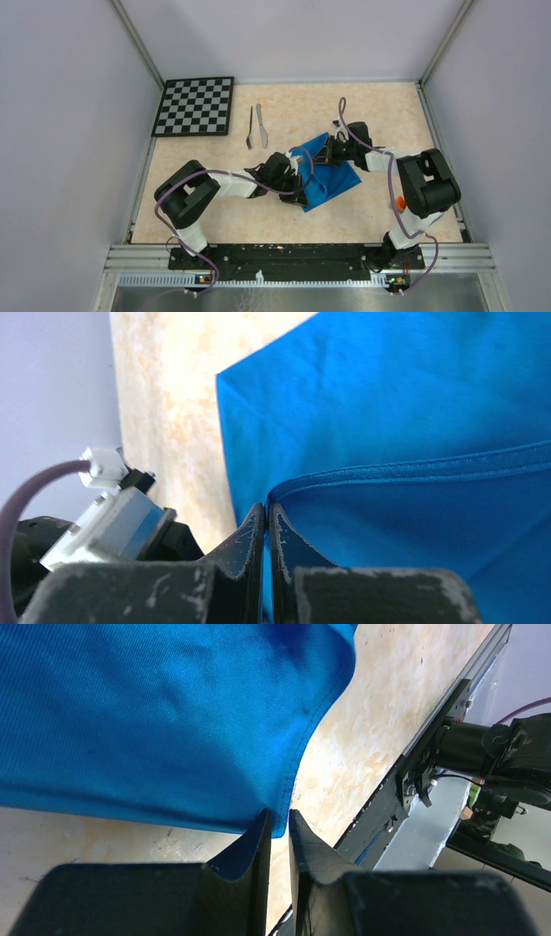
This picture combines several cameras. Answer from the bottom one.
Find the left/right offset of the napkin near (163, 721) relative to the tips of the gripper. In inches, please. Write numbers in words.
Two inches to the left

